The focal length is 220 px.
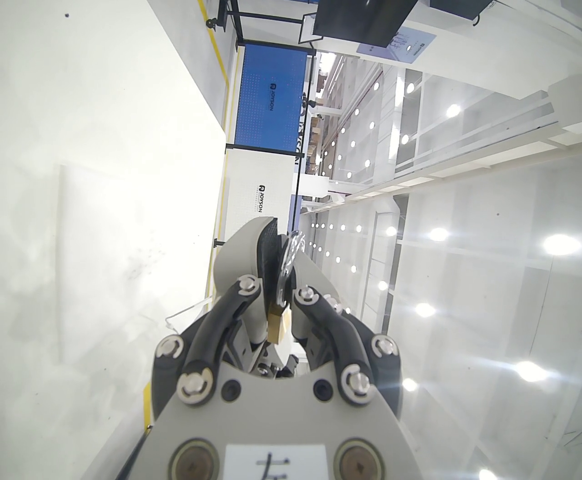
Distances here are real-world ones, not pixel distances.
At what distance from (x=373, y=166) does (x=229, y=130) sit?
4.31 meters

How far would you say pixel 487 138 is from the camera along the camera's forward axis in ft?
10.60

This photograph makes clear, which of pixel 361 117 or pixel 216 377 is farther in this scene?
pixel 361 117

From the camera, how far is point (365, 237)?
617.2 cm

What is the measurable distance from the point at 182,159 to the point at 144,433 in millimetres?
2340

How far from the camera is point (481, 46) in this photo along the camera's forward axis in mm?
2035

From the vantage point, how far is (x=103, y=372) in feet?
0.89

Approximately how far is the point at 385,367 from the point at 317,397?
26mm

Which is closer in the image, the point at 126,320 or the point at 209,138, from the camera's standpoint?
the point at 126,320

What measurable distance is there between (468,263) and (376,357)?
4.87m

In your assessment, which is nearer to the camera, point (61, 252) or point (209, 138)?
point (61, 252)

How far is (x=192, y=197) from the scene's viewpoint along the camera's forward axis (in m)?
0.49

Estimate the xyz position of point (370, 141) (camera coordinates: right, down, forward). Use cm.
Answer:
(239.6, -269.7, 586.8)

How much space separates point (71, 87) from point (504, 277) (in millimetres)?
4792

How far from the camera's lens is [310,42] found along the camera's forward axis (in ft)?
8.88

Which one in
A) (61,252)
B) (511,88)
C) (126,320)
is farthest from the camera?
(511,88)

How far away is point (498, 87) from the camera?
2536 millimetres

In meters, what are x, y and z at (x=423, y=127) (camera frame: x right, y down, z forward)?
(2.859, -2.295, 4.301)

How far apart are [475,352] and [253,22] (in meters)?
5.94

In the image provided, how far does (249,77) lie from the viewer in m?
2.98

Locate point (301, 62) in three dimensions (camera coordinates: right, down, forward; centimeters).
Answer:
(26.2, -250.5, 298.3)

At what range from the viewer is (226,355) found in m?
0.07

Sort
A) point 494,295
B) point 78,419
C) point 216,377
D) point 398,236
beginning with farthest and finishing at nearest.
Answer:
point 398,236
point 494,295
point 78,419
point 216,377
